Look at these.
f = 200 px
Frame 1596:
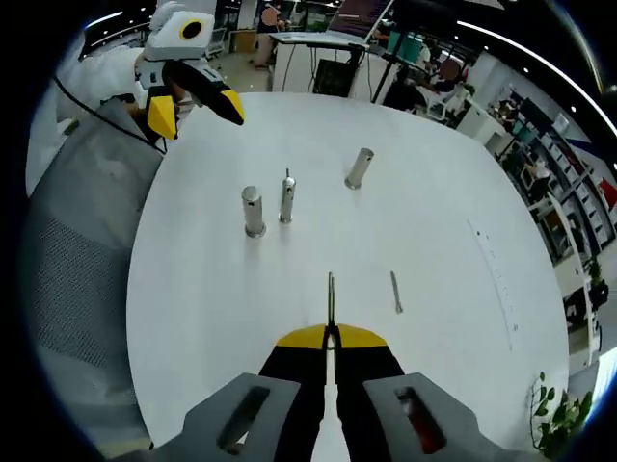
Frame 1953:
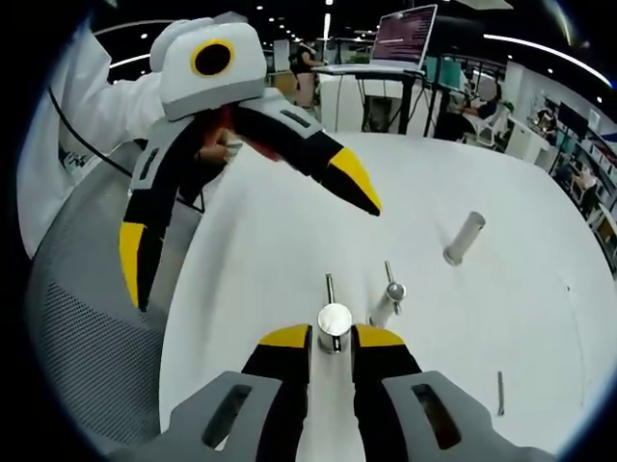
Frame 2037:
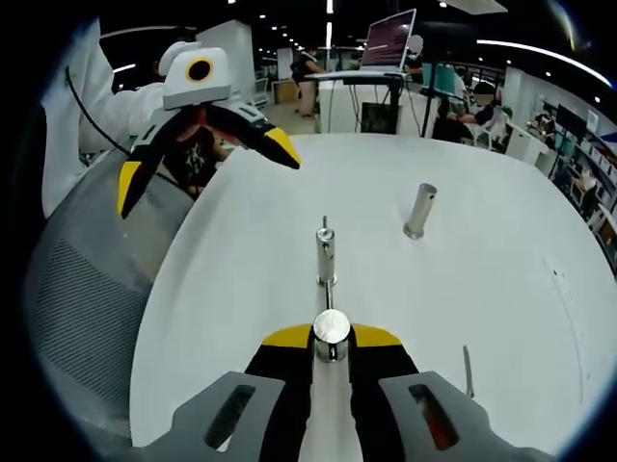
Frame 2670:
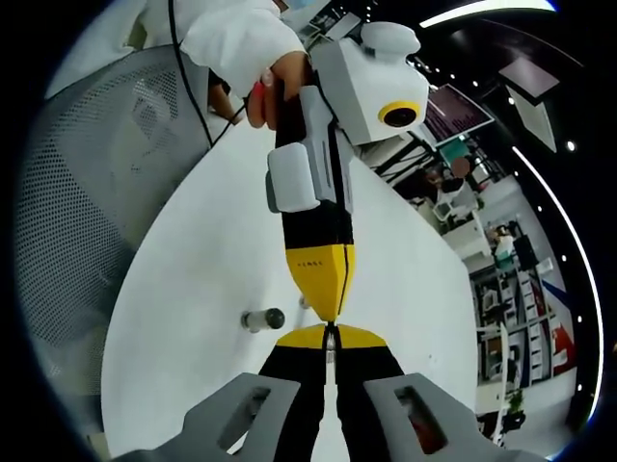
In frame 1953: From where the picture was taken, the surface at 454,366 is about 12.4 cm away.
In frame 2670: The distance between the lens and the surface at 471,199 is 211.2 cm.
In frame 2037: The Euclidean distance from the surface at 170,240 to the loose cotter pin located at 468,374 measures 39.4 cm.
